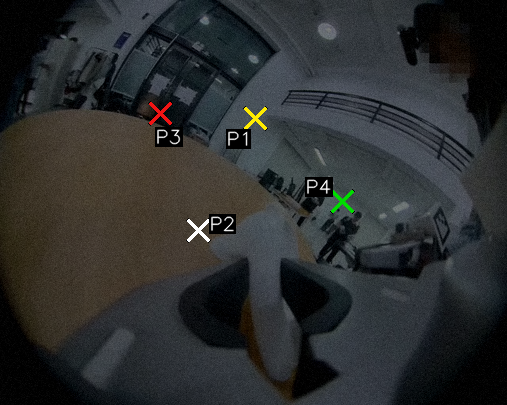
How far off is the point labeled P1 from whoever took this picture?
Somewhere near 307 centimetres.
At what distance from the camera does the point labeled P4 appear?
Its depth is about 462 centimetres.
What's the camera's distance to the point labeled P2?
I'd say 18 centimetres.
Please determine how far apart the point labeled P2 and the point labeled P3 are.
About 360 centimetres apart.
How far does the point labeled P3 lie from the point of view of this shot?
That's 202 centimetres.
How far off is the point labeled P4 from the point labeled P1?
Best guess: 481 centimetres.
